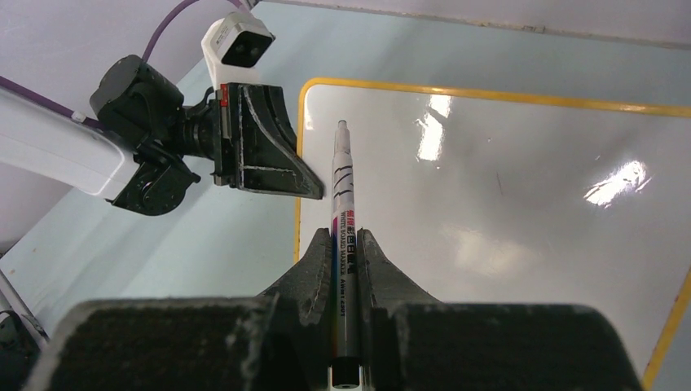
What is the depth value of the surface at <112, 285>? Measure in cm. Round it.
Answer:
48 cm
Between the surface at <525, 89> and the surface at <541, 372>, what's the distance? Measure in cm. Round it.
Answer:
49 cm
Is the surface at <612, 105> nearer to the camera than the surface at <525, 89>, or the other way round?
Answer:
The surface at <612, 105>
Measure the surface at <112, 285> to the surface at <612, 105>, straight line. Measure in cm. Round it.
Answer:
58 cm
